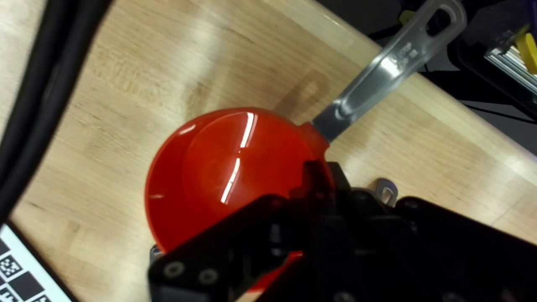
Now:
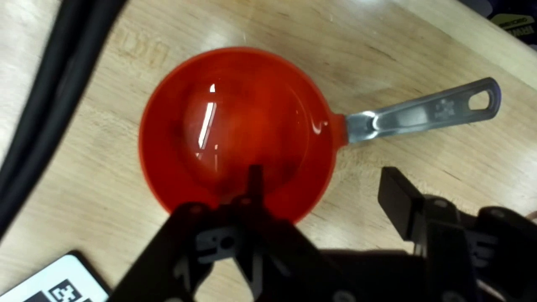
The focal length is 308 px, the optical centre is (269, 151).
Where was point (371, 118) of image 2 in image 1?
moved
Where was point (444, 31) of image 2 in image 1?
[298, 22]
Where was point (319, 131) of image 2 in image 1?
moved
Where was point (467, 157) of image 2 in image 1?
hidden
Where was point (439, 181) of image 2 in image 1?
hidden
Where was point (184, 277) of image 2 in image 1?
on the gripper
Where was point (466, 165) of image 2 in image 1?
hidden
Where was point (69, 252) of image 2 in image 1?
out of view
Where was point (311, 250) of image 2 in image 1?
on the gripper
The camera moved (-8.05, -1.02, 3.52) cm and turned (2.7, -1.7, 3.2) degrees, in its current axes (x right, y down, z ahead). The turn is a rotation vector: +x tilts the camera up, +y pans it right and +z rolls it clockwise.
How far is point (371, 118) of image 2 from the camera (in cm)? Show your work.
Match in image 1: it moved, so can't triangulate
Depth ≈ 13.6 cm
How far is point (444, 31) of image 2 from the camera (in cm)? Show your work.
Match in image 1: (298, 22)
Lens distortion: small
Corrected for the turn = (298, 22) rotated by (-2.7, 1.7, -3.2) degrees = (300, 37)
Disparity in x = 300 - 444 = -144 px
Pixels from centre = 300 - 269 = 31 px
Depth = (focal length · move right - pixels from centre · move ahead) / disparity = (308 · (-8.05) - 31 · 3.52) / (-144) = (-2479.4 - 109.12) / (-144) = -2588.52 / (-144) = 18.0 cm
